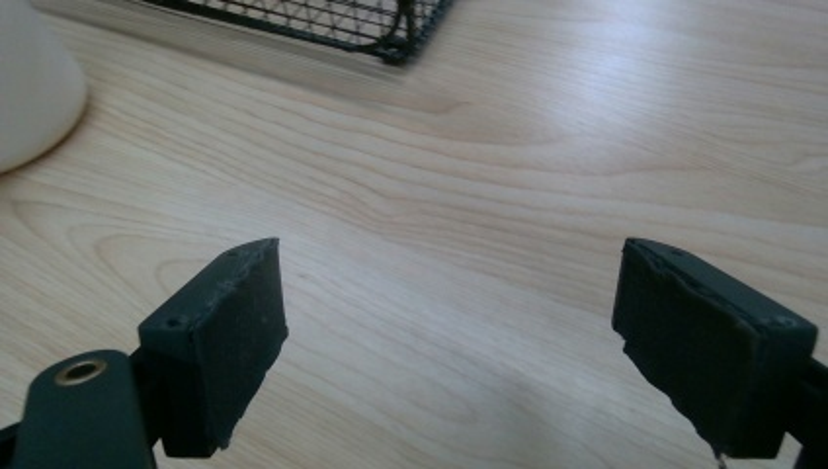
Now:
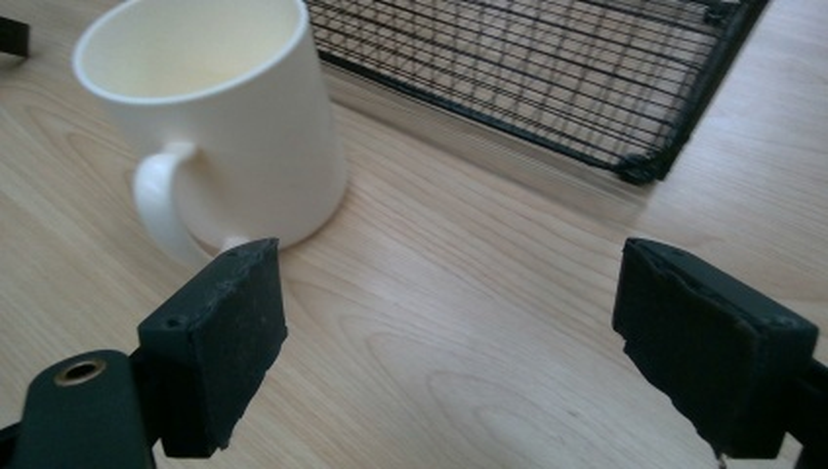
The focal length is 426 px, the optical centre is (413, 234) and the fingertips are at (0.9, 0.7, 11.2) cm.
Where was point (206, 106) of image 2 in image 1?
out of view
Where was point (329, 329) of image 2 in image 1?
[54, 241]
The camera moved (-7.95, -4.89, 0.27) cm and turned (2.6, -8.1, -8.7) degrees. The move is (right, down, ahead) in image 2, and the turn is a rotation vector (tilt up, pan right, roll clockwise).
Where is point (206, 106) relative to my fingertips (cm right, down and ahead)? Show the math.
Same point in image 1: out of view, so can't triangulate
Depth by eye ~ 13.1 cm
Right of the camera = (x - centre x) * depth / focal length = (206 - 413) * 13.1 / 426 = -6.4 cm
Down from the camera = (y - centre y) * depth / focal length = (106 - 234) * 13.1 / 426 = -3.9 cm
From the fingertips = (right, down, depth) - fingertips = (-6.4, -3.9, 13.1) - (0.9, 0.7, 11.2) = (-7.3, -4.6, 1.9) cm
If I closed now, would that point be between the fingertips? no
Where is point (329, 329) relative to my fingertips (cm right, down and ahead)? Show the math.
Same point in image 1: (54, 241)
Lens distortion: small
With the camera's turn undone = (54, 241) rotated by (-2.6, 8.1, 8.7) degrees = (148, 214)
Disparity in x = 148 - 329 = -181 px
Pixels from centre = 148 - 413 = -265 px
Depth = (focal length * move right - pixels from centre * move ahead) / disparity = (426 * (-7.95) - (-265) * 0.27) / (-181) = (-3386.7 - (-71.55)) / (-181) = -3315.15 / (-181) = 18.3 cm
Right of the camera = (x - centre x) * depth / focal length = (329 - 413) * 18.3 / 426 = -3.6 cm
Down from the camera = (y - centre y) * depth / focal length = (329 - 234) * 18.3 / 426 = 4.1 cm
From the fingertips = (right, down, depth) - fingertips = (-3.6, 4.1, 18.3) - (0.9, 0.7, 11.2) = (-4.5, 3.4, 7.1) cm
If I closed now, would that point be between the fingertips? no
